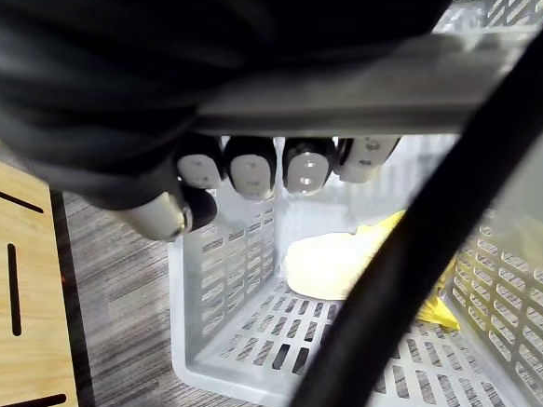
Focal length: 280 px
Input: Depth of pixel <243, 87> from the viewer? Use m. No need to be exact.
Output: Somewhere near 0.07 m.
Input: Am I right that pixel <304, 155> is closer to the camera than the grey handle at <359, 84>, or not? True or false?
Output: False.
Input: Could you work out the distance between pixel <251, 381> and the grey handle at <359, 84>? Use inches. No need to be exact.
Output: The distance is about 8 in.
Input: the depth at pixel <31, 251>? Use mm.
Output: About 635 mm from the camera.
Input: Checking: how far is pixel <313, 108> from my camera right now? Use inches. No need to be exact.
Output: It's about 3 in away.
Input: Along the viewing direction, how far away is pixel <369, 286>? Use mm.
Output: I'd say 48 mm.
